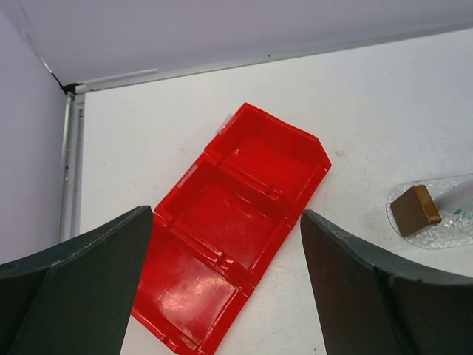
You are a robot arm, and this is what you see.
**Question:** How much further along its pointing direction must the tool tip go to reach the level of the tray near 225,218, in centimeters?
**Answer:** 17.9 centimeters

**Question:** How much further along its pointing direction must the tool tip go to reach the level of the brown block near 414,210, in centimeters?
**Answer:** 15.5 centimeters

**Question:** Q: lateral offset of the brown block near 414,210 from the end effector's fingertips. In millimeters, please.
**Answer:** right 265 millimeters

